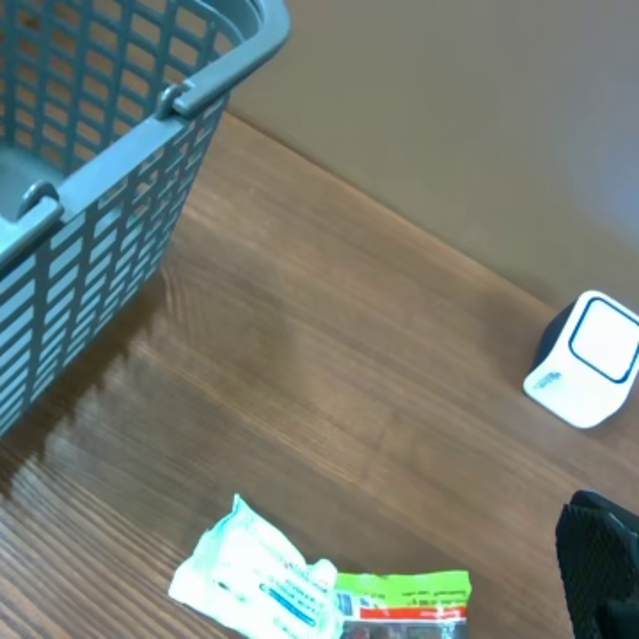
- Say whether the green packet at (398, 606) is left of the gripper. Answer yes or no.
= No
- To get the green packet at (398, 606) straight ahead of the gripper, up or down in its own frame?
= down
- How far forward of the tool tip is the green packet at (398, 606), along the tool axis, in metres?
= 0.218
